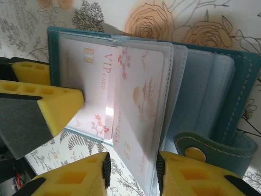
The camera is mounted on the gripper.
Q: Is the card holder located at (244,90) leftwards compared to the claw?
(1) No
(2) Yes
A: 1
Q: How much do the fingers need to go left or right to get in line with the credit cards located at (140,94)?
A: right by 0.004 meters
Q: how far away is the card holder located at (244,90) from the camera in this shot
(1) 0.053 meters
(2) 0.081 meters
(3) 0.124 meters
A: 2
